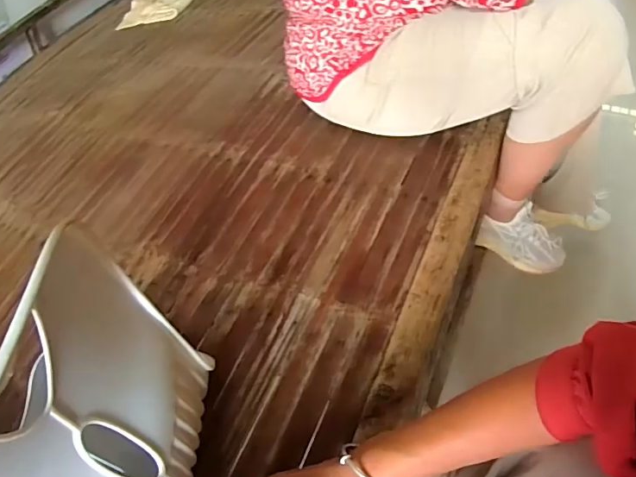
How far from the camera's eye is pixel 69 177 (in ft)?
2.87

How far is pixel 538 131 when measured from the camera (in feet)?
2.17

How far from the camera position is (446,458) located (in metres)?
0.34

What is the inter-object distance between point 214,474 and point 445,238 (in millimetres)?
385

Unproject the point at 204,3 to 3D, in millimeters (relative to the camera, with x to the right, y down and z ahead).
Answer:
(-336, -610, 1308)

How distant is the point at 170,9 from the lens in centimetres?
128.7

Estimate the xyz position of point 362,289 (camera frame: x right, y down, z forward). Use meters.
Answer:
(0.050, 0.059, 0.608)

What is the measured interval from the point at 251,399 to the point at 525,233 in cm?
57.3

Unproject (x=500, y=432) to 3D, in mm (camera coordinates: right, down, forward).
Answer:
(117, 135, 328)

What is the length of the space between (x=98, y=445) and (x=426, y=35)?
61.1 cm

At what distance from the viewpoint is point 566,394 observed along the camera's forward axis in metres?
0.29

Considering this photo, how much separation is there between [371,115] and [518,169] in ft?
0.80

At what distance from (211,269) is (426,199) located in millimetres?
297

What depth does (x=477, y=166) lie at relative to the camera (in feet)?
2.33

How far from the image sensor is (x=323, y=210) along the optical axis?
0.71 m

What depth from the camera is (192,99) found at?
3.185 ft

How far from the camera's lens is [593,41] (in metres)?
0.55
